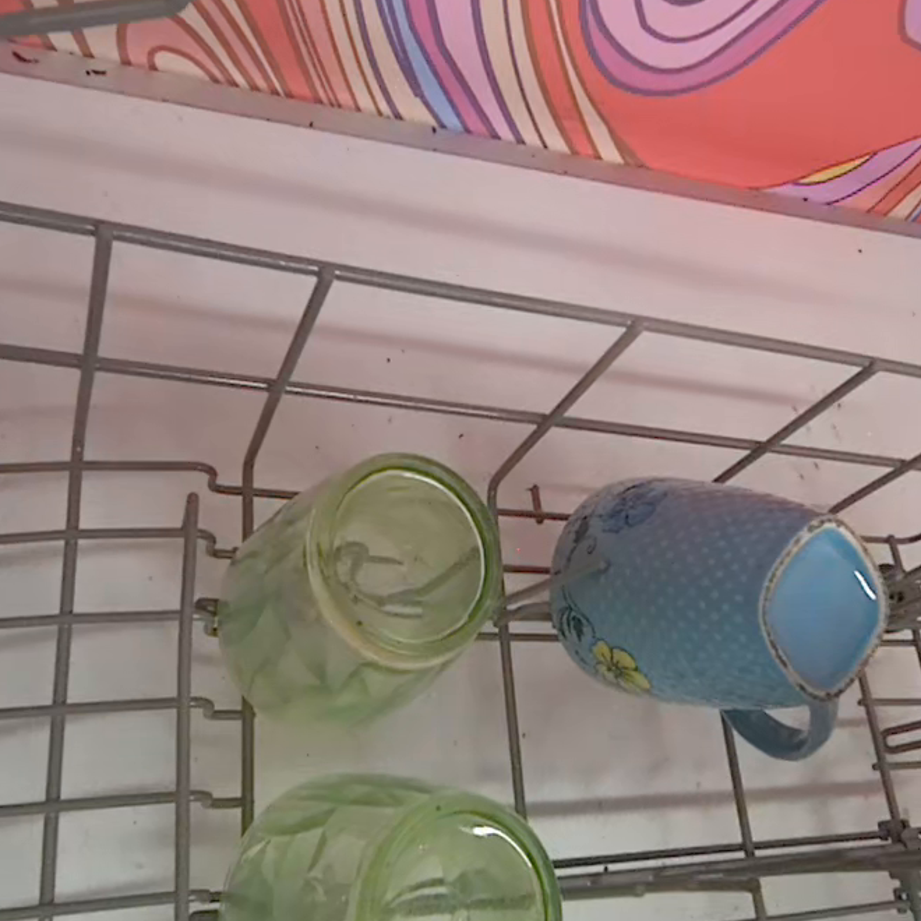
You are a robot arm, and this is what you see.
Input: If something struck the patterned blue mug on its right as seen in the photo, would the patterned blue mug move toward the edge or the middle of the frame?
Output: the middle
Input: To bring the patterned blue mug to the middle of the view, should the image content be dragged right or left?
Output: left
